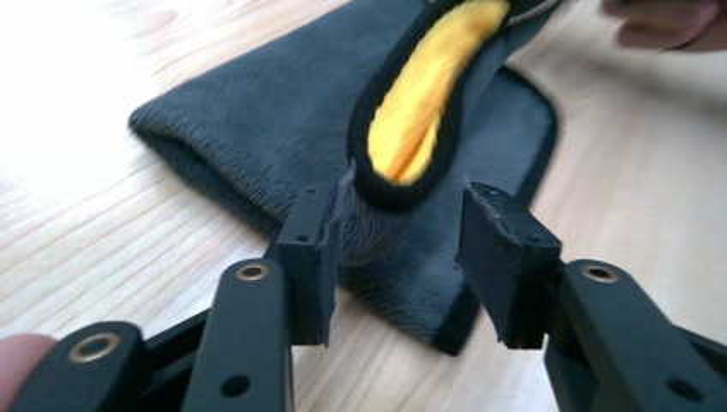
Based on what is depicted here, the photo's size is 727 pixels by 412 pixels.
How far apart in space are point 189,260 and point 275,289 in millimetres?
85

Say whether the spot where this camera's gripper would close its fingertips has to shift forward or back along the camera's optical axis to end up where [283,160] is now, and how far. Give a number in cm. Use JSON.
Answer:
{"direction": "forward", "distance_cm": 3.9}

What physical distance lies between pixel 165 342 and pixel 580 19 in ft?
1.389

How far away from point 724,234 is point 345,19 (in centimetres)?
24.6

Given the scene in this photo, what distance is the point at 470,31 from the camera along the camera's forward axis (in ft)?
0.538

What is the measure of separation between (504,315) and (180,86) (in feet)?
0.491

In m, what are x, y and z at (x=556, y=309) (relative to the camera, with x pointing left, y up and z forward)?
(-0.038, -0.020, 0.073)

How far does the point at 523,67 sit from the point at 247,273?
27.0cm

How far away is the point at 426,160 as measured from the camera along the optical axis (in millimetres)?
126

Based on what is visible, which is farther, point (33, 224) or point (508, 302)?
point (33, 224)

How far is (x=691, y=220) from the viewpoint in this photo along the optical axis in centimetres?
20.7

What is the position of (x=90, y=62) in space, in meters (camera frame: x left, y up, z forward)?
(0.137, 0.072, 0.185)

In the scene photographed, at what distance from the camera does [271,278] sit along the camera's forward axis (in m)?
0.067

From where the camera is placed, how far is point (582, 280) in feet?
0.222

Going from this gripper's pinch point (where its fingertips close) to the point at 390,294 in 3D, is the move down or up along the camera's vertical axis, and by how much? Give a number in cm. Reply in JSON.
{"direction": "down", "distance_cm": 3.0}

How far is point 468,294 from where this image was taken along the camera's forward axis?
139 millimetres

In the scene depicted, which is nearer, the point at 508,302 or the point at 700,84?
the point at 508,302

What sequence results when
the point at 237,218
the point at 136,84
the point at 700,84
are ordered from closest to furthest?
the point at 237,218, the point at 136,84, the point at 700,84

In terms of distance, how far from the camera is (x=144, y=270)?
129mm

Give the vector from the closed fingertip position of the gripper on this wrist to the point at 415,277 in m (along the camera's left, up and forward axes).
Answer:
(-0.010, -0.025, 0.032)

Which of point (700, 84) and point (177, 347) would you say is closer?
point (177, 347)

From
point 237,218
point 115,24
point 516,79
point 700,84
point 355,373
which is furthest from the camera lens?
point 700,84

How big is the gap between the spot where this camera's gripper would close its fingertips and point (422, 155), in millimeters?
27

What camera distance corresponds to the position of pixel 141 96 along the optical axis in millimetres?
178

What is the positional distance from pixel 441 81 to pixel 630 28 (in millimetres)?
214

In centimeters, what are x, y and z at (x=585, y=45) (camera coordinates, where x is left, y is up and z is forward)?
(-19.0, 13.8, 31.7)

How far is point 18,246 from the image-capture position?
0.410ft
